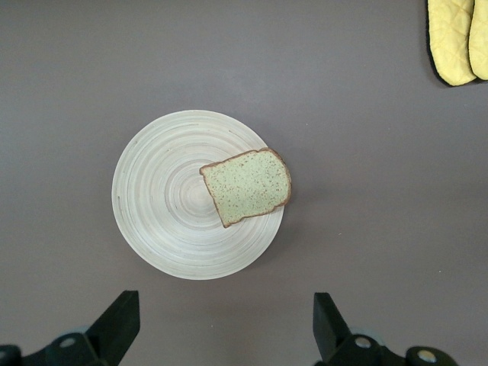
1. Where's the round pale-wood plate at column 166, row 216 relative to the claw, left or right?
left
2. With 50 centimeters more along my pointing direction, would I still be short of the round pale-wood plate?
No.
